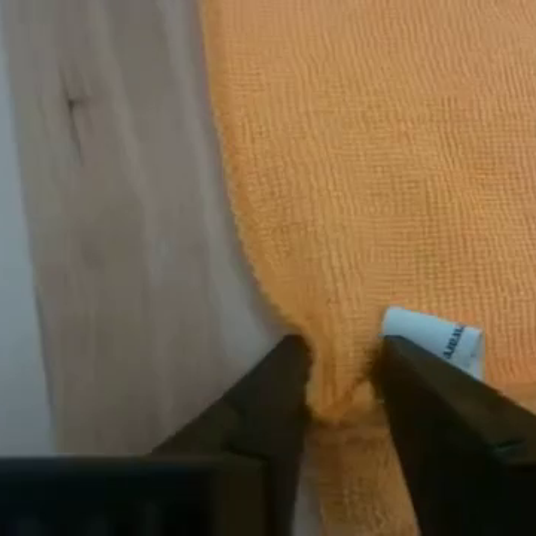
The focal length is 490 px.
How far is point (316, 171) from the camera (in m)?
0.10
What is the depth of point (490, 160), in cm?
11.5
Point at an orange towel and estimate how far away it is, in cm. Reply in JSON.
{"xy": [498, 155], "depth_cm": 11.5}
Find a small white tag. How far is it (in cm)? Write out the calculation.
Location: (451, 340)
Edges: (386, 312), (483, 356)
Apparent span = √((483 - 386)² + (356 - 312)²) = 107 px
Actual span ≈ 2.4 cm
Depth = focal length · actual span / apparent span = 490 · 2.4 / 107 = 11.0 cm
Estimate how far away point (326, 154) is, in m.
0.10
